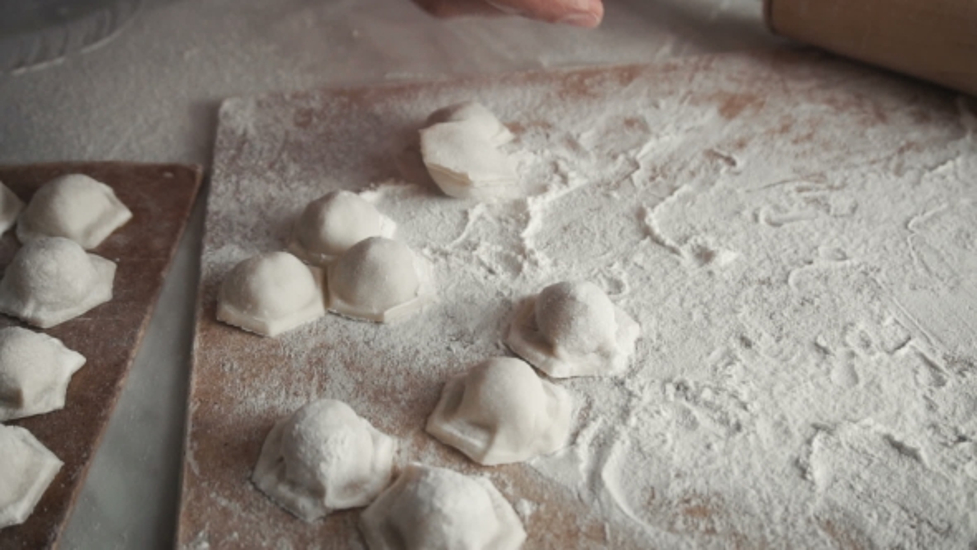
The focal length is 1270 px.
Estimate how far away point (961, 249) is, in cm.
41.1
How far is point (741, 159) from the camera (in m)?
0.450
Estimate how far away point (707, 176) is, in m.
0.444
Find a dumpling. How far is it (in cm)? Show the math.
Position in the image: (323, 461)
Edges: (252, 476), (394, 448)
Apparent span = √((394 − 252)² + (476 − 448)²) = 145 px
True span ≈ 3.9 cm
Distance from the camera = focal length × true span ÷ apparent span = 1270 × 3.9 ÷ 145 = 34.2 cm
